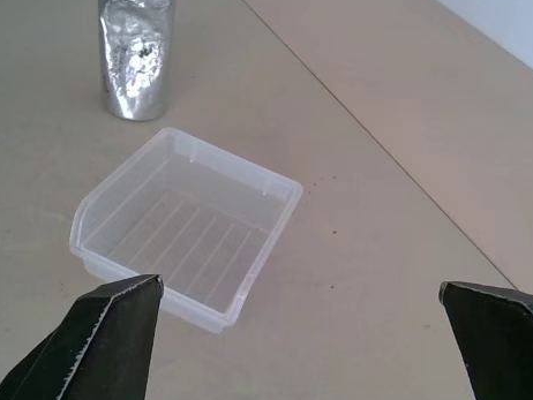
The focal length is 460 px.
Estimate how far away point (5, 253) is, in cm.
26.3
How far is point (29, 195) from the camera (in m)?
0.294
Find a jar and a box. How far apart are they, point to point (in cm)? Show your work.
Jar: pixel (137, 44), depth ≈ 32.2 cm
Box: pixel (187, 226), depth ≈ 31.2 cm
Offset across the image ≈ 13.6 cm
Depth offset = 32.2 - 31.2 = 1.0 cm
Straight-line distance = √(offset across the image² + depth offset²) = √(13.6² + 1.0²) = 13.6 cm
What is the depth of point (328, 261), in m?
0.321
